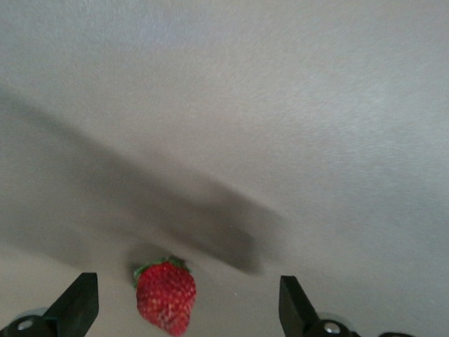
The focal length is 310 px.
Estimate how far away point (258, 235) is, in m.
0.161
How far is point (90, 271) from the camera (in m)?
0.171
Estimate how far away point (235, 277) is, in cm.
17.0
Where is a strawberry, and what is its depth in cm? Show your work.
Location: (164, 282)
Endpoints: (162, 259), (170, 333)
Apparent span = √((170 − 162)² + (333 − 259)²) = 74 px
True span ≈ 3.7 cm
Depth = focal length × true span / apparent span = 310 × 3.7 / 74 = 15.5 cm
